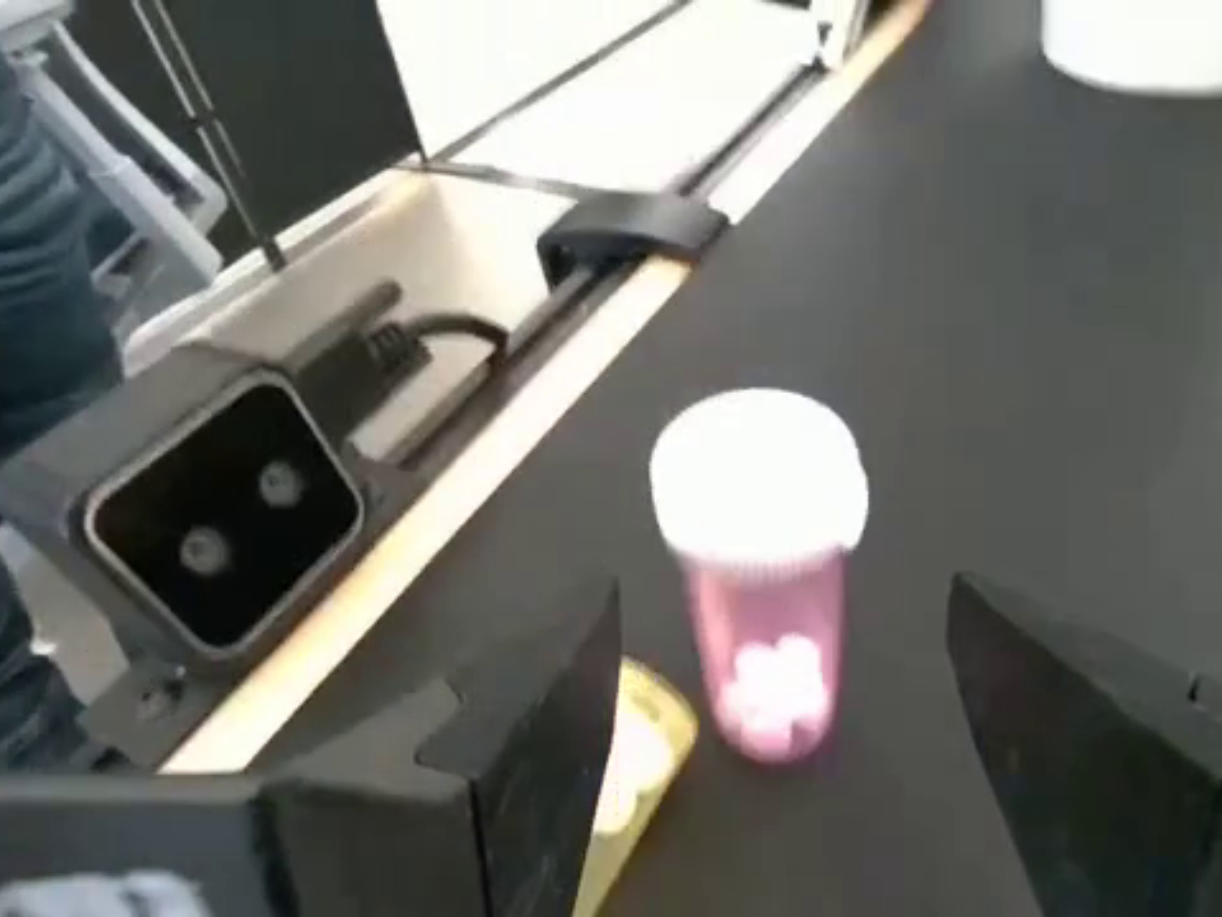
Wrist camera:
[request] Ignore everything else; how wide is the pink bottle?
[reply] 2.4cm
